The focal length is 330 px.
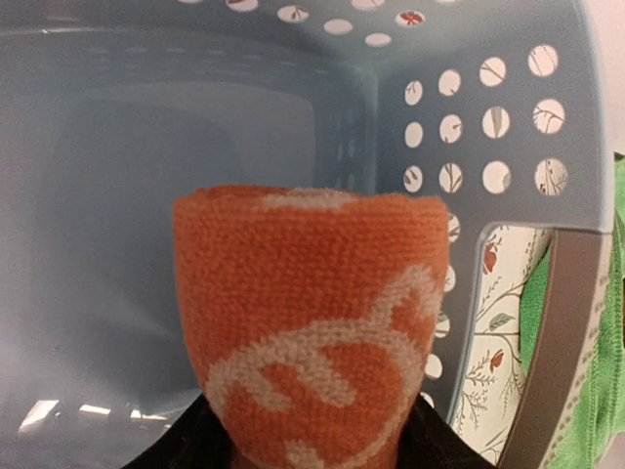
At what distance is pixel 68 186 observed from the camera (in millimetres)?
78

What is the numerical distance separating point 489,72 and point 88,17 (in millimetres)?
114

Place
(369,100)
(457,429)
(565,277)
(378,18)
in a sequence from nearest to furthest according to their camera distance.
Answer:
(565,277)
(378,18)
(369,100)
(457,429)

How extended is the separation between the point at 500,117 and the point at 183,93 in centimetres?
8.9

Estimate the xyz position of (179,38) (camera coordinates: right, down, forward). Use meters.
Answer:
(-0.040, -0.059, 0.086)

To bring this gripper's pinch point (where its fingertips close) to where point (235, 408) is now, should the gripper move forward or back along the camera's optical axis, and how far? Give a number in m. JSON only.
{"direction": "back", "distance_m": 0.040}

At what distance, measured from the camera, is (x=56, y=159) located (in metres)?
0.076

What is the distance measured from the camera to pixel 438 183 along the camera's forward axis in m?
0.092

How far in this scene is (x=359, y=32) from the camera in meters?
0.088

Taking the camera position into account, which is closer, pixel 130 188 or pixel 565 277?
pixel 565 277

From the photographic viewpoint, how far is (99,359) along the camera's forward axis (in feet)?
0.279

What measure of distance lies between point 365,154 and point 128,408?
12.2cm

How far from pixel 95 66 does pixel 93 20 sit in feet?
0.049

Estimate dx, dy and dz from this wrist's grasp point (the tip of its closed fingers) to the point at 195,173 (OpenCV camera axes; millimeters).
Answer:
(-34, -69, 1)

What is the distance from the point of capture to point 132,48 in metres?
0.080

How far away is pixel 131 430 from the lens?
9.0cm

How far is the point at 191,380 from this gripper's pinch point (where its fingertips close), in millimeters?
40

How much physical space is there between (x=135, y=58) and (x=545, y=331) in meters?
0.133

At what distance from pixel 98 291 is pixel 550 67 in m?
0.135

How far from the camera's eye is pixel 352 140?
0.376 ft

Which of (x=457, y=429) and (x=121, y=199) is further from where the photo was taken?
(x=457, y=429)

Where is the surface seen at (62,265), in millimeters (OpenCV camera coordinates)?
(-72, 10, 79)

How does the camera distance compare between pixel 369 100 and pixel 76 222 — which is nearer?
pixel 76 222

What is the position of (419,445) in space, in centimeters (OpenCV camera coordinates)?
(2.6, 5.1, 6.4)

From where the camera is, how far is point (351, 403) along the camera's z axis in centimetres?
5.2

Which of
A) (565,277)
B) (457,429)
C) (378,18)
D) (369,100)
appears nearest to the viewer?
(565,277)

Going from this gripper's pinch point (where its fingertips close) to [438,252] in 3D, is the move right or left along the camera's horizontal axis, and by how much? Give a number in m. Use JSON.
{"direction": "right", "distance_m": 0.023}
